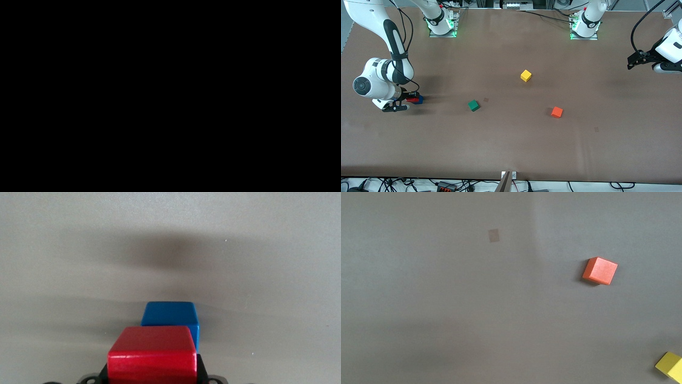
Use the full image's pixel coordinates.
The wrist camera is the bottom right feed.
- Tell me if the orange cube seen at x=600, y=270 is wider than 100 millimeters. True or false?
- false
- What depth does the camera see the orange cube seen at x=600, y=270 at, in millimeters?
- Depth: 515 millimeters.
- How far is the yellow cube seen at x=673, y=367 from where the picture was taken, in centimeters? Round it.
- 54 centimeters.
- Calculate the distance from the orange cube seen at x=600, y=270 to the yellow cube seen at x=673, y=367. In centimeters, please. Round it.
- It's about 29 centimeters.
